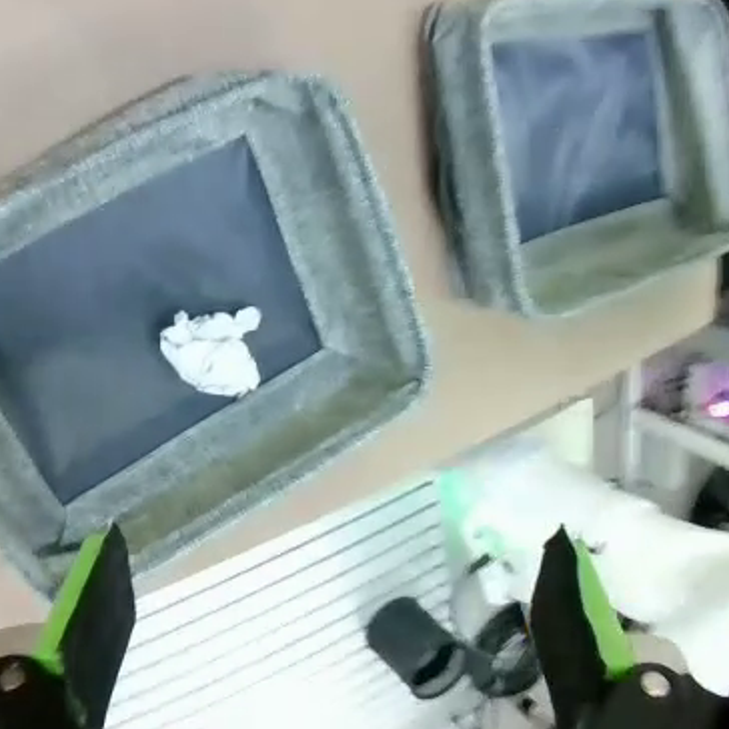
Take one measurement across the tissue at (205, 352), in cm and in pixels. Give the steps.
True size ≈ 5.6 cm
Edge pixels: (161, 352), (249, 352)
Size in pixels = 249 - 161 = 88 px
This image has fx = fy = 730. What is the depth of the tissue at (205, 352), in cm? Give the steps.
Distance = focal length · true size / size in pixels = 730 · 5.6 / 88 = 46.5 cm
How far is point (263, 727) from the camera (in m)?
0.750
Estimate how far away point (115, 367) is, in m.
0.451
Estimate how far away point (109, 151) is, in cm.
37.6
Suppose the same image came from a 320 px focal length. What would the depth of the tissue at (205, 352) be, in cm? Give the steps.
Distance = focal length · true size / size in pixels = 320 · 5.6 / 88 = 20.4 cm
